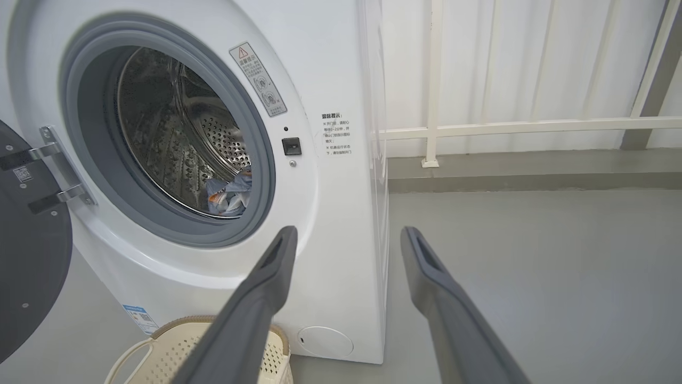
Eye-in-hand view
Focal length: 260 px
Query: How much distance separates the camera from the cream basket?
Result: approx. 48.0 cm
Query: Estimate depth: the washing machine located at (330, 80).
Result: approx. 25.7 cm
Query: Depth estimate for the white railing located at (511, 128), please.
Result: approx. 95.2 cm
